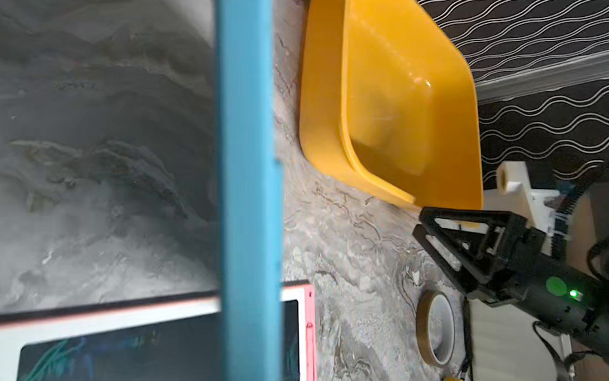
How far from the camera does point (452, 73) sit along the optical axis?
599 mm

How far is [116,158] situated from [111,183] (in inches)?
0.63

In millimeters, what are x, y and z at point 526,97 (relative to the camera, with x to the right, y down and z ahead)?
(434, -179, 784)

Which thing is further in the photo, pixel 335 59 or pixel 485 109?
pixel 485 109

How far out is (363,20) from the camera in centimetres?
46.7

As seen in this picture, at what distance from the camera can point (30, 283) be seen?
209 millimetres

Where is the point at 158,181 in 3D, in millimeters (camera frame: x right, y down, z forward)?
(-108, -7, 263)

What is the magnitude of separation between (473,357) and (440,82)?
414 millimetres

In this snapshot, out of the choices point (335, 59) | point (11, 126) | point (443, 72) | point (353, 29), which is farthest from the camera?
point (443, 72)

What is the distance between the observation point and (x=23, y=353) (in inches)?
8.21

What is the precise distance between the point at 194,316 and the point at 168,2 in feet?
0.74

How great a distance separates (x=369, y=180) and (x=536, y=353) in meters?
0.41

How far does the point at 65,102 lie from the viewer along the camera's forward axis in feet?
0.69

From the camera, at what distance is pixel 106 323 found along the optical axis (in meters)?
0.24

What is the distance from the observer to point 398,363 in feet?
1.81

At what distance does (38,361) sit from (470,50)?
72.1 centimetres

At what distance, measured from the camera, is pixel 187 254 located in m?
0.29

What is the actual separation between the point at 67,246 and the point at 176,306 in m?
0.09

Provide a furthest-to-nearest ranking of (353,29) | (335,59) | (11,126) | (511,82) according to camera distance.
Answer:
(511,82) > (353,29) > (335,59) > (11,126)

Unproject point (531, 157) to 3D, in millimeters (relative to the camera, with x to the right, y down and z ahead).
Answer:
(435, -67, 786)

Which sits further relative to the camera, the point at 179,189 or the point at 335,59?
the point at 335,59

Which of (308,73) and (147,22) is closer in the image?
(147,22)

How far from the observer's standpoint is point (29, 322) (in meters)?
0.21
